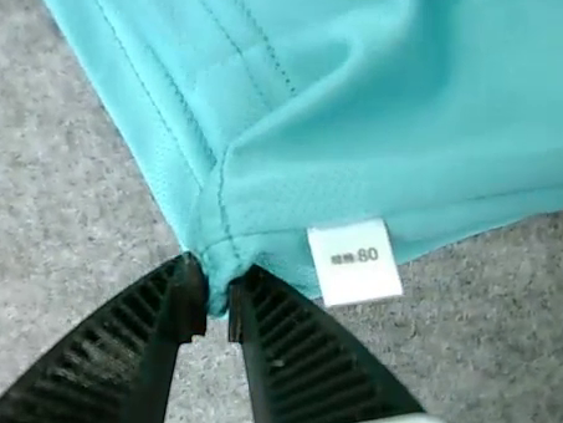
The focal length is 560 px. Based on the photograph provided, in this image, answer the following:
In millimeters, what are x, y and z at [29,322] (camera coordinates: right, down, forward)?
(-74, 33, 163)

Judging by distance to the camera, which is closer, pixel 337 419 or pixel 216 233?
pixel 337 419

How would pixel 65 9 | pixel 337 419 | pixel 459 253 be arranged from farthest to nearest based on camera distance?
1. pixel 459 253
2. pixel 65 9
3. pixel 337 419

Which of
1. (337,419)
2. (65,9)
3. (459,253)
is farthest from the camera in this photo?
(459,253)

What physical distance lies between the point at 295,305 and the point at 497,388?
0.091 meters

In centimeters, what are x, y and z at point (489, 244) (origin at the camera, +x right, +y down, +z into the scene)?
(5.6, 0.9, 15.9)

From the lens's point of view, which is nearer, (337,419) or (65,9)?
(337,419)

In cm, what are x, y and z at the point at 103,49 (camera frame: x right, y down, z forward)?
(-4.4, -4.0, 13.4)

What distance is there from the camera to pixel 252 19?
0.134 m

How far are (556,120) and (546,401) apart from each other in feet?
0.279

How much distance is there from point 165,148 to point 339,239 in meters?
0.049

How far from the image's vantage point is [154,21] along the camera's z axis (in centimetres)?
13.4

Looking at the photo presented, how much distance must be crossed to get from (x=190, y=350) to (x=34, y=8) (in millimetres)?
103

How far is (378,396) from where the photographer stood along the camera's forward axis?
3.48 inches

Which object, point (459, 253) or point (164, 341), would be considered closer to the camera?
point (164, 341)

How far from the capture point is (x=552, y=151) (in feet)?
0.454

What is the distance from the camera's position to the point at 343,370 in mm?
94

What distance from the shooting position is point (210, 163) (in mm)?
142

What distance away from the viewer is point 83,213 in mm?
153

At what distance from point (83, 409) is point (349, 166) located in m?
0.082

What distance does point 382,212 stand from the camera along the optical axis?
141 mm

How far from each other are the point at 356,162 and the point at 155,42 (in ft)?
0.188

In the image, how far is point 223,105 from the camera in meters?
0.138
